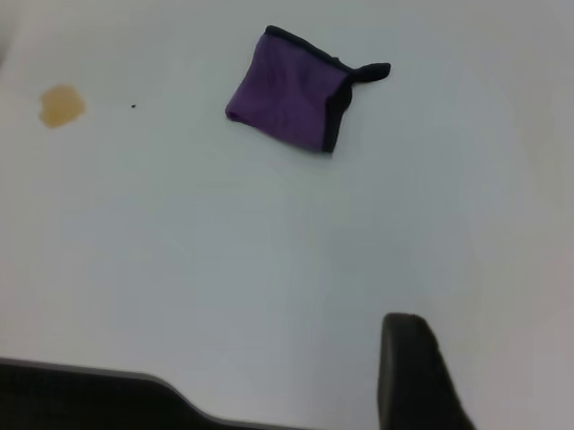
Across, is the stain at [64, 104] bigger than 1 inch? Answer yes or no.

yes

Need depth of the stain at [64, 104] from the camera. I need it in inches. Round it. Tell me briefly.

The camera is separated from the stain at [64, 104] by 23 inches.

